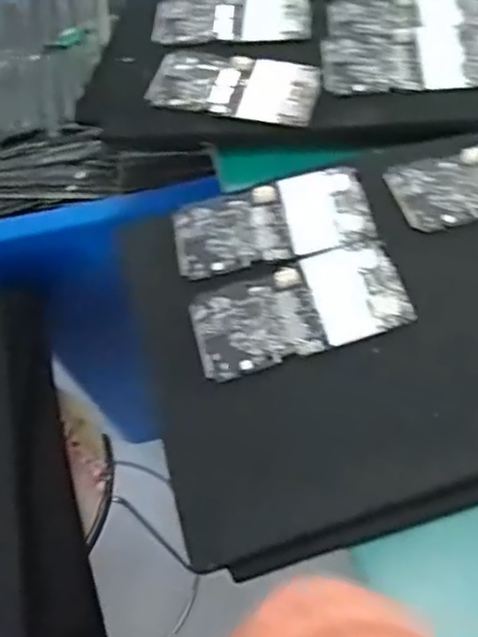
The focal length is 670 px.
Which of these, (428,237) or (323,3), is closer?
(428,237)

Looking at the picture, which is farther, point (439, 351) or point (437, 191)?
point (437, 191)

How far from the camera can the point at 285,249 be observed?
44.9cm

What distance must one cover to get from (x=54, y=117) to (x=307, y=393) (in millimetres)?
484

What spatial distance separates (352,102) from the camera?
520mm

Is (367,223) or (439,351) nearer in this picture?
(439,351)

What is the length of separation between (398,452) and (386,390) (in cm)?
3.8

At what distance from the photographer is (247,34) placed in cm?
58.0

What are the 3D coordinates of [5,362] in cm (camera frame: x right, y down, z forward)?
(-21.0, 4.0, 62.9)

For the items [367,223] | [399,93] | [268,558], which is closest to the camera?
[268,558]

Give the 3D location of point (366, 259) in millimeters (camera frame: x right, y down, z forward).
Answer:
(84, -39, 429)

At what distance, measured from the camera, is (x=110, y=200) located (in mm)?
673

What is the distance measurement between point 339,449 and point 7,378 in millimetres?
362

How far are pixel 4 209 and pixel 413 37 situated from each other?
42.8cm

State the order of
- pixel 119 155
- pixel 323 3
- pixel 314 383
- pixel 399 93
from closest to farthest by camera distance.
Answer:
pixel 314 383
pixel 399 93
pixel 323 3
pixel 119 155

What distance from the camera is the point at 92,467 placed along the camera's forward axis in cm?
74.9

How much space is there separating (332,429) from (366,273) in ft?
0.347

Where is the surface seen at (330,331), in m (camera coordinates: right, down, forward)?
(0.058, 0.008, 0.409)

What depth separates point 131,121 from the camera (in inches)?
20.56

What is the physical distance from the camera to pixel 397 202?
17.82 inches

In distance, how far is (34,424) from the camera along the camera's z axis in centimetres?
62.0

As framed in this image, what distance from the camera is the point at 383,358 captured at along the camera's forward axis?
1.313 ft

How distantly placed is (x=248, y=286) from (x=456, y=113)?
22.5 centimetres
